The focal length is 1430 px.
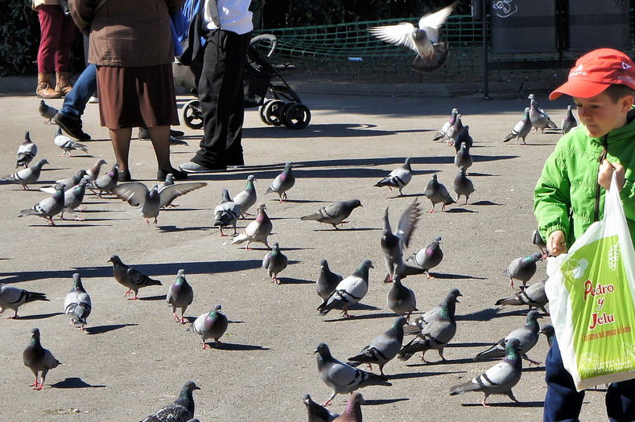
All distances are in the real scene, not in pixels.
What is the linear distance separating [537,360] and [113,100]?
4.38 metres

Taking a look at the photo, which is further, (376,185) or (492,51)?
(492,51)

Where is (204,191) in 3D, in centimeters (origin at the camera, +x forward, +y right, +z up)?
(1055, -82, 14)

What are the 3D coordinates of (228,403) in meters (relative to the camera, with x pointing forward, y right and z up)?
(6.06, -0.37, -0.80)

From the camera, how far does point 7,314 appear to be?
24.9 ft

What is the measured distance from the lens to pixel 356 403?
5214 millimetres

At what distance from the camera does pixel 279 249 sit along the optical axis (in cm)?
839

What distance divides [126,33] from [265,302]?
290 cm

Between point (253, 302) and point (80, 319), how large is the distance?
101cm

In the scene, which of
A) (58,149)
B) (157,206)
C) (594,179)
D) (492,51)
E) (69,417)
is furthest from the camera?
(492,51)

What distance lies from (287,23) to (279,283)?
353 inches

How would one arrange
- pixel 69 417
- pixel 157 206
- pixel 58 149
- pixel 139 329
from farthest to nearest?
1. pixel 58 149
2. pixel 157 206
3. pixel 139 329
4. pixel 69 417

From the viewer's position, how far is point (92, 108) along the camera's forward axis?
14.5m

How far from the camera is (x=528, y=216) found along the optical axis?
31.0 ft

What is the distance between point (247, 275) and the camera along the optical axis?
825cm

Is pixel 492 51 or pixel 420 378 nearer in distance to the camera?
pixel 420 378

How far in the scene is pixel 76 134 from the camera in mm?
12237

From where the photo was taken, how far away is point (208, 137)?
10866 millimetres

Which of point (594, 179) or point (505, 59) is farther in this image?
point (505, 59)

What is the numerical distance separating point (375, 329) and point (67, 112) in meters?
5.64

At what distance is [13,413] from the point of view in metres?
6.06

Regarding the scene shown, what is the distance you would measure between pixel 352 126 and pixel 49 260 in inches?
199

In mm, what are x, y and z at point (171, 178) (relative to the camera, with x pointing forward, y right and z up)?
(9709, -971, 217)
